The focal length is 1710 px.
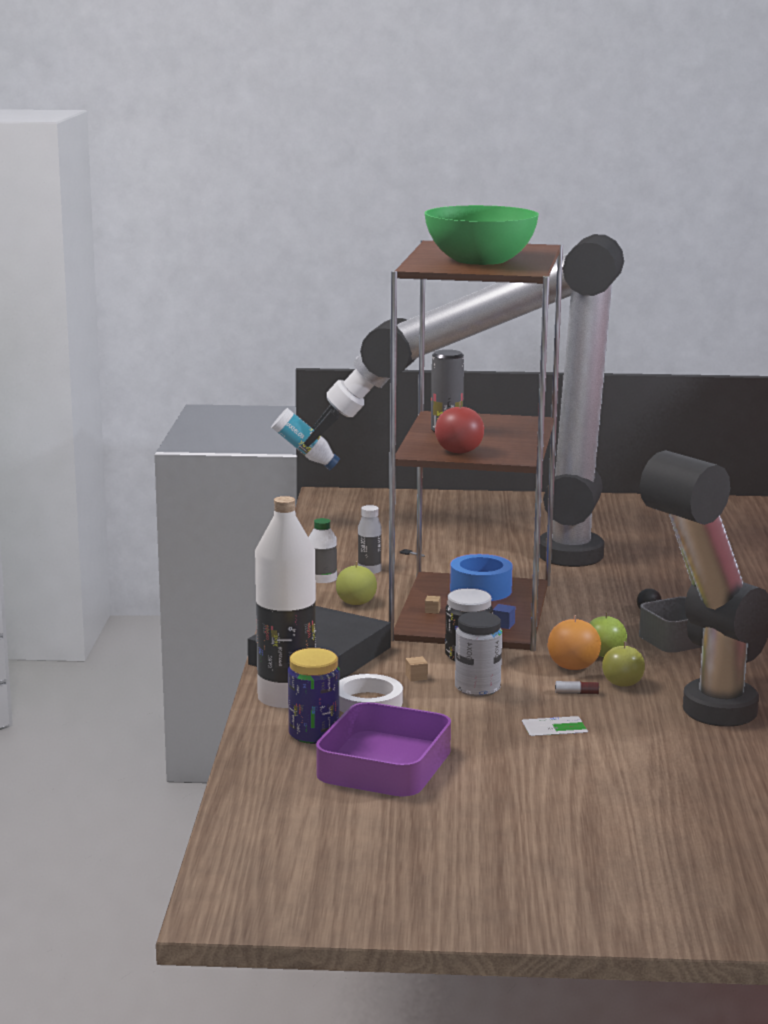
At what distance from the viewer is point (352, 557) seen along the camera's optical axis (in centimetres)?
318.2

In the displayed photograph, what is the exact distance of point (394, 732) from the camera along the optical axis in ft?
8.048

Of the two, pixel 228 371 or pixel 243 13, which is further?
pixel 228 371

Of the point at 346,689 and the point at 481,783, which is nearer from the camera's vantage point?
the point at 481,783

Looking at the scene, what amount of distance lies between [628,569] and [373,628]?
24.33 inches

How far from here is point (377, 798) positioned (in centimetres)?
227.6

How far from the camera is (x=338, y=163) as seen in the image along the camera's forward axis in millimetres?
4796

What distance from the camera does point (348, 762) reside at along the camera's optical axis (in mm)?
2294

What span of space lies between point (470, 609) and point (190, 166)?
8.157 ft

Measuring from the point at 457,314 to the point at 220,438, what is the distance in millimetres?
1068

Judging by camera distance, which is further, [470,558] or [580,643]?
[470,558]

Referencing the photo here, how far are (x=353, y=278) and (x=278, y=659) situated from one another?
2.534m

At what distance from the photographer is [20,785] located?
13.587ft

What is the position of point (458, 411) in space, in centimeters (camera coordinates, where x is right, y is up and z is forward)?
(11.8, 15.9, 270.9)

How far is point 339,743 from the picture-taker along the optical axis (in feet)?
7.893

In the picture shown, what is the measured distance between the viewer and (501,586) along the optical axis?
2.943m

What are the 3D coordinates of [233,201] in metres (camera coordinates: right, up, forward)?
(-0.424, 0.874, 4.824)
